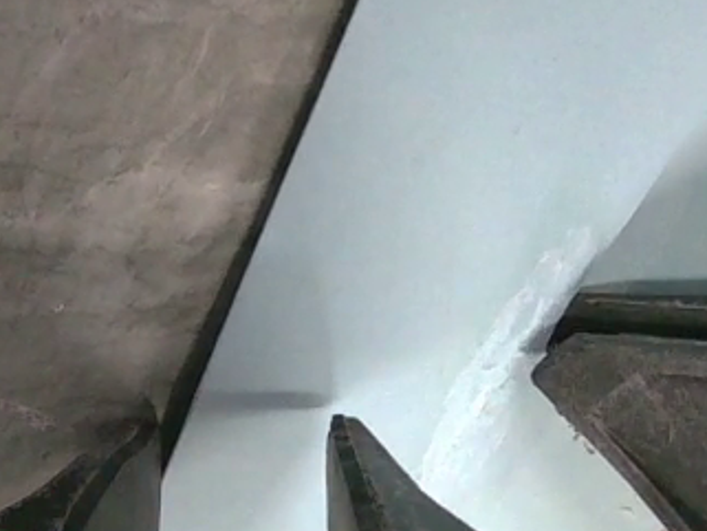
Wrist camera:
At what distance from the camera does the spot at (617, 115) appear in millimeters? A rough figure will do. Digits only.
171
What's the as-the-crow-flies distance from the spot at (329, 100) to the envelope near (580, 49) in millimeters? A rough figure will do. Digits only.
48
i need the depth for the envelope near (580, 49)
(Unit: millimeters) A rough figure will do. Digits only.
156
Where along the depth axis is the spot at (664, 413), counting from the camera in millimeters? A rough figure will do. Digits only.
178
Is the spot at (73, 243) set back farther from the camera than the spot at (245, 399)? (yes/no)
No
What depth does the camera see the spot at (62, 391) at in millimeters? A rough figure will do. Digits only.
133
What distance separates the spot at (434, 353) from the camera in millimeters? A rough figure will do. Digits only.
180
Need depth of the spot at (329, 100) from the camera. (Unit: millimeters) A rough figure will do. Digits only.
132
